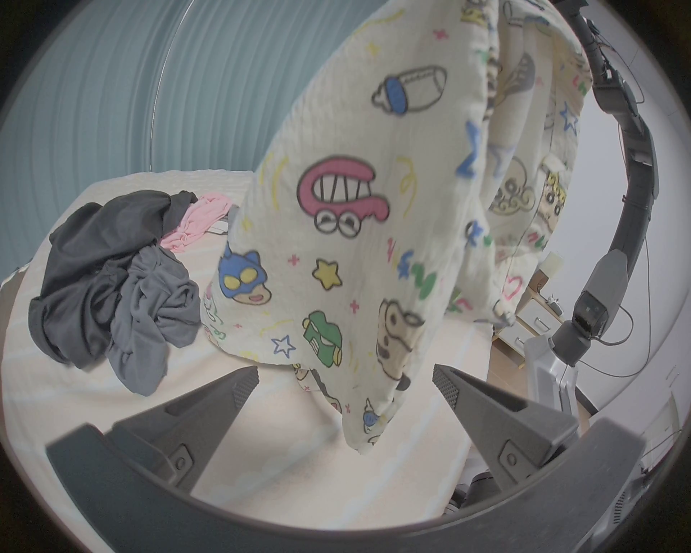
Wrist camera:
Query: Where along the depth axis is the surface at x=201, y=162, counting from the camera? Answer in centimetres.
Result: ~94.9 centimetres
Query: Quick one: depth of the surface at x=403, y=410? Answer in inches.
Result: ~7.9 inches
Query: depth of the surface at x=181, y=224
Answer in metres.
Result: ~0.305 metres
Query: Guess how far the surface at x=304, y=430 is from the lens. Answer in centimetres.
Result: ~15.4 centimetres
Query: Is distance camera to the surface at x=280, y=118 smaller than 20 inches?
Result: no
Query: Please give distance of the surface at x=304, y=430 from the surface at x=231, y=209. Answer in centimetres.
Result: ~48.6 centimetres
